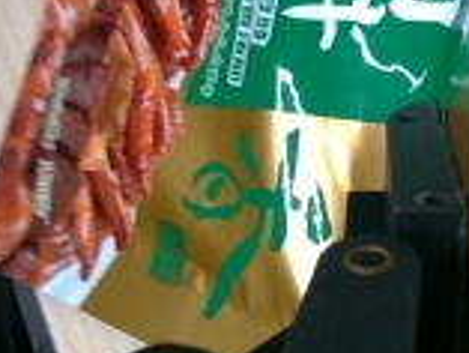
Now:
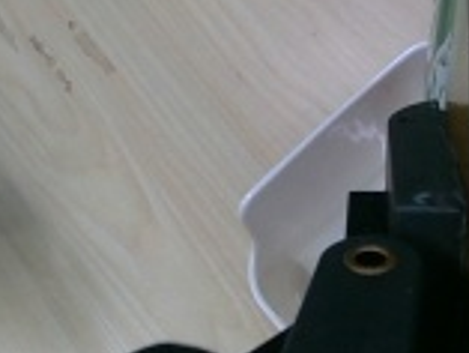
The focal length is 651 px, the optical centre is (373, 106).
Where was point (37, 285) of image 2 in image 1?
out of view
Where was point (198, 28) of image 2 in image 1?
out of view
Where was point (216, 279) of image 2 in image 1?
out of view
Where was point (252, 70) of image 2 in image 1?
out of view
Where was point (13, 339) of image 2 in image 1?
out of view
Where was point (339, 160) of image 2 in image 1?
out of view
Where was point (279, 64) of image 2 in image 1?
out of view
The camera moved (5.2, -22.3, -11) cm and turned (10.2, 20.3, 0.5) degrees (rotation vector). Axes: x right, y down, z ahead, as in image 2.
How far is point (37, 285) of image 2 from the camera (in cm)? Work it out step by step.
Match in image 1: out of view, so can't triangulate
Depth by eye ≈ 34.3 cm
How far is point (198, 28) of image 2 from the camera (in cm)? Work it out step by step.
Match in image 1: out of view, so can't triangulate
Depth by eye ≈ 40.1 cm
